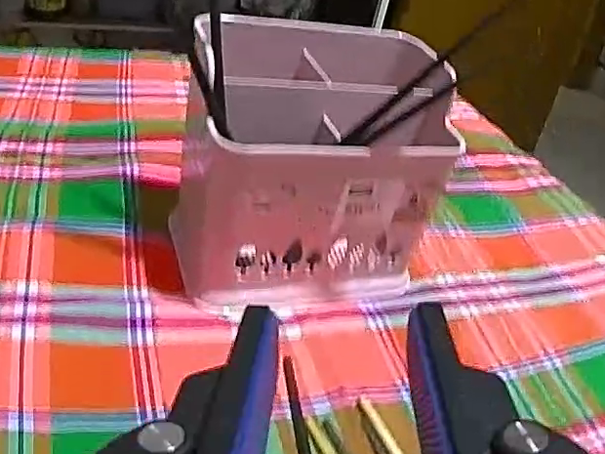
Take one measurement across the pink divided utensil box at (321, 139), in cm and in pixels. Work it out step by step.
Physical size: about 17.1 cm
Edge pixels: (304, 301), (334, 26)
Apparent size = sqrt((334 - 304)^2 + (301 - 26)^2) = 277 px
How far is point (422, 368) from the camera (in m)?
0.100
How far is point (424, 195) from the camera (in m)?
0.349
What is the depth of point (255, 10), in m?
1.698
